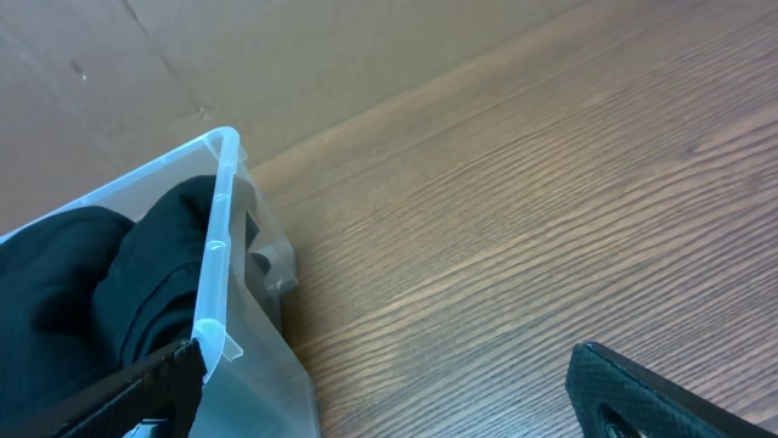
Prompt: How far forward until the jaws are level with the black garment at pixel (134, 280) (mm)?
Response: approximately 107 millimetres

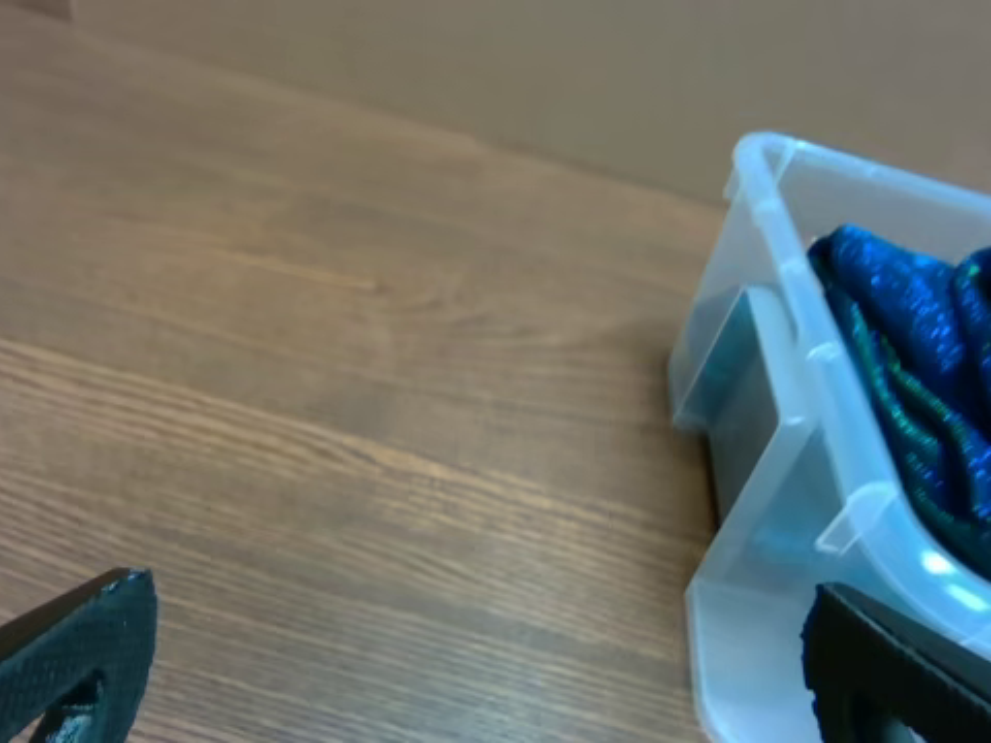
Prompt: How far forward until the jaws are level with the blue garment at pixel (950, 372) (mm)?
Response: approximately 165 millimetres

